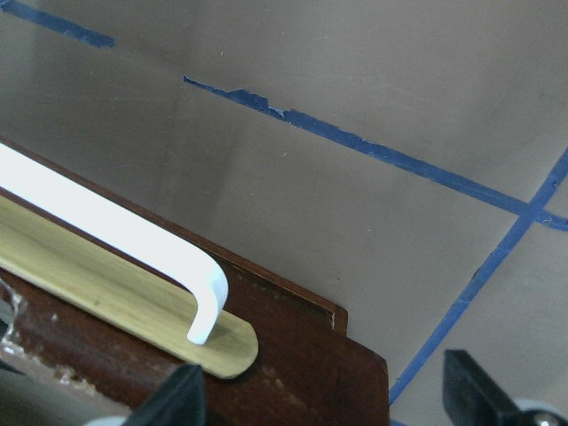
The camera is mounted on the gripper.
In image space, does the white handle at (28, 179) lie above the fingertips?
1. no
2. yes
2.

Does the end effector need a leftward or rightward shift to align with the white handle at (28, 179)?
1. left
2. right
1.

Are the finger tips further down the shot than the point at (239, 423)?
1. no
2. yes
1.

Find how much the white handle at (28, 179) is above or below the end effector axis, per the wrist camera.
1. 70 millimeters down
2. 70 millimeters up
2.

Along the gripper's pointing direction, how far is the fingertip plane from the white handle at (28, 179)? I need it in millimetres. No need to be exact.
5 millimeters

